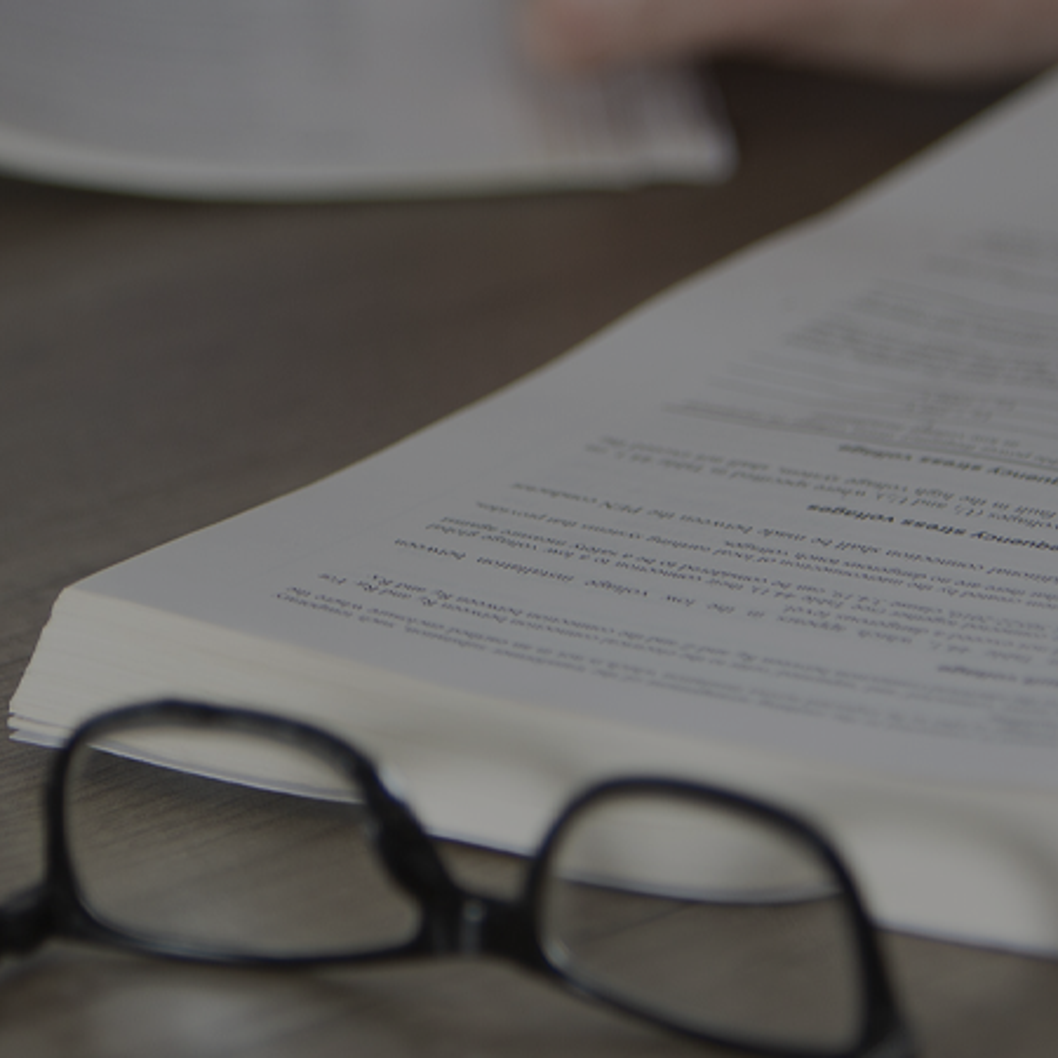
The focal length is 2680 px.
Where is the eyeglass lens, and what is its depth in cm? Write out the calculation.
Pixel: (229, 849)
Edge pixels: (64, 791), (419, 911)
Apparent size = √((419 - 64)² + (911 - 791)²) = 375 px
True size ≈ 5.0 cm
Depth = focal length · true size / apparent size = 2680 · 5.0 / 375 = 35.7 cm
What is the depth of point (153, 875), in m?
0.355
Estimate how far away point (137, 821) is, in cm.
36.7
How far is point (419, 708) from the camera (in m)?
0.353
